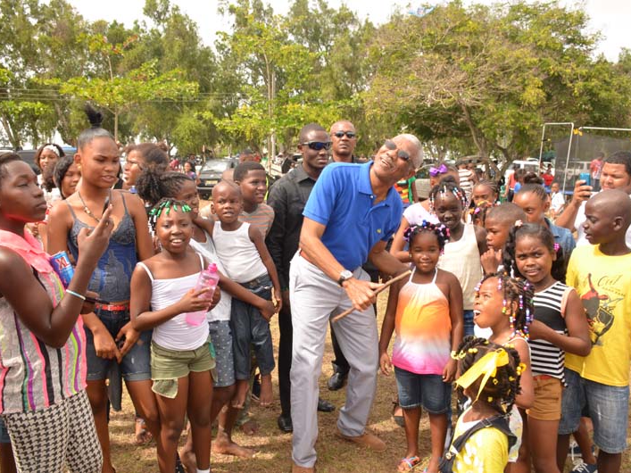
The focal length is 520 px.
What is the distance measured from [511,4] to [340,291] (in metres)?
21.7

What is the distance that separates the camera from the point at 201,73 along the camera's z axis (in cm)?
3634

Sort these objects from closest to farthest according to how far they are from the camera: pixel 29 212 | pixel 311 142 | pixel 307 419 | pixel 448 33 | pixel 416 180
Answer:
pixel 29 212 < pixel 307 419 < pixel 311 142 < pixel 416 180 < pixel 448 33

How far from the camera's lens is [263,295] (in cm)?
381

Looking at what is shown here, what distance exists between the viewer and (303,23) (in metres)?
35.1

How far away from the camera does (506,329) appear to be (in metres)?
2.76

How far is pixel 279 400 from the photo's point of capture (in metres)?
4.64

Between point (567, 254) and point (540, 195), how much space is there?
1.75 feet

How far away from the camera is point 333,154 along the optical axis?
16.2ft

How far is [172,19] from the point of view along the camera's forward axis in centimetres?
3535

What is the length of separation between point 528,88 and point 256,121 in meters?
9.70

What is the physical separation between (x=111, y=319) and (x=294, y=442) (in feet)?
4.72

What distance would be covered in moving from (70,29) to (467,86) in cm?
2440

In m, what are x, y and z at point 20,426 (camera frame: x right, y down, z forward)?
(-1.19, 0.77, 2.10)

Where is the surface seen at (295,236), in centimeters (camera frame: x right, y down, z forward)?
(-16, 0, 419)

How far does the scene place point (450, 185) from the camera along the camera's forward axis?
426 centimetres

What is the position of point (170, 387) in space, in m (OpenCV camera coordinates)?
(-0.82, 0.85, 2.94)

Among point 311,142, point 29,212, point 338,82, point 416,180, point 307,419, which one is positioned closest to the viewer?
point 29,212

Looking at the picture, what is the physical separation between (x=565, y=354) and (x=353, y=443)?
167 centimetres

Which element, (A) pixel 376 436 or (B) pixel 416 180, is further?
(B) pixel 416 180

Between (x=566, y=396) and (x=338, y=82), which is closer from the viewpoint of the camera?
(x=566, y=396)

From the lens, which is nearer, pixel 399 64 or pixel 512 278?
pixel 512 278

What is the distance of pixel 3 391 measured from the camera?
207cm
